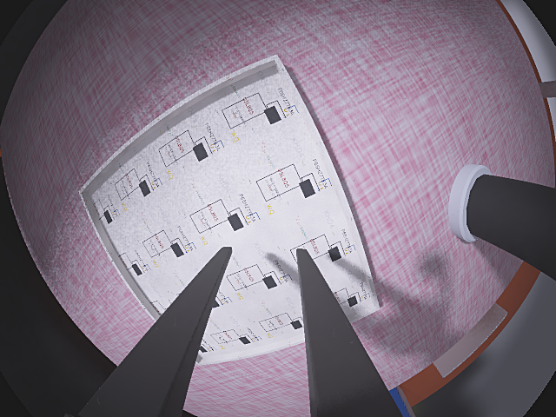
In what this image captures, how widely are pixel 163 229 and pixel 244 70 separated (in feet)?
0.474

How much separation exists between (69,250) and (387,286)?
15.75 inches

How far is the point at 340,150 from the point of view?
0.483ft

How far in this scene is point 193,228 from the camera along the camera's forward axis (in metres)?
0.155

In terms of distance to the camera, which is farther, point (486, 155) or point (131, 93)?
point (486, 155)

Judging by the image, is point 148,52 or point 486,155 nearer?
point 148,52

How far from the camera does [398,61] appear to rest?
128 mm

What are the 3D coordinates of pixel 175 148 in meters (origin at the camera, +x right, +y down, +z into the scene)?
(-0.081, -0.047, 0.140)

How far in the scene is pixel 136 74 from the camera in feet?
0.407

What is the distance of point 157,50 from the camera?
0.394ft

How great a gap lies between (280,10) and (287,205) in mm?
178

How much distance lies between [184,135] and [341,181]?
0.130m

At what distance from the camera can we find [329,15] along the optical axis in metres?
0.118

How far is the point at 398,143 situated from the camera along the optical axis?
0.146m

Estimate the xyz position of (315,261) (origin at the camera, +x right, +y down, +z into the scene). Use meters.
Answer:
(0.032, 0.045, 0.164)

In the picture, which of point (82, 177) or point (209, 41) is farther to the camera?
point (82, 177)

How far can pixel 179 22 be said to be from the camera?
11.4 centimetres
